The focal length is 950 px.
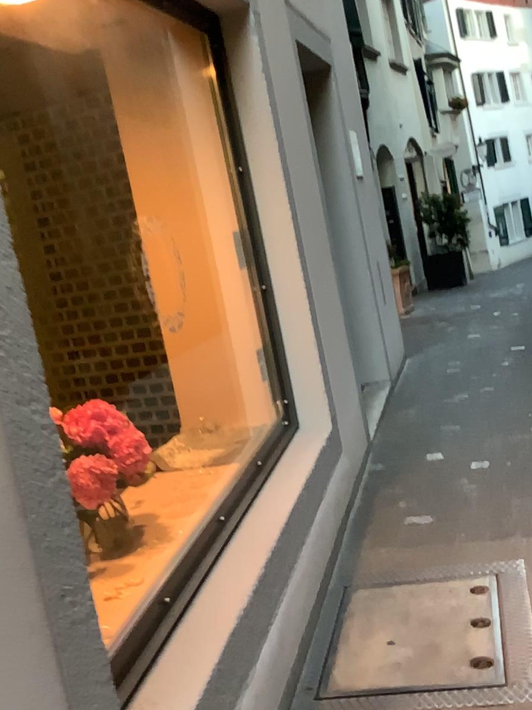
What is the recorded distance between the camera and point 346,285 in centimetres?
489

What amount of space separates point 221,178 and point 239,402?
919 millimetres

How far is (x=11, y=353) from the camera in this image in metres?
1.41

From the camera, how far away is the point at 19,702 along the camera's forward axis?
4.22 feet

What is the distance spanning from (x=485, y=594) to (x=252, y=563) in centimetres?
81

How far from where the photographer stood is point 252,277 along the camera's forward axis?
3.88 meters

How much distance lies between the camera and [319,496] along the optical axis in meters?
3.43

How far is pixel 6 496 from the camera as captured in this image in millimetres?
1338

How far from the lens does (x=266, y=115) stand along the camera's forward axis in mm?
3788

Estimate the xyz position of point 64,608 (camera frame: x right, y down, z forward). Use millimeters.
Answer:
(-307, 386, 1458)

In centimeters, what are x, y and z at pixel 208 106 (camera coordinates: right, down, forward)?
(-23, -99, 374)

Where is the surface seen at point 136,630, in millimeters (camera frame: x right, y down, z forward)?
(-297, 629, 2189)

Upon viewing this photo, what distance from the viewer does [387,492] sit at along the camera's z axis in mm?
4162

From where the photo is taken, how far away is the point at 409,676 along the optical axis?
259cm
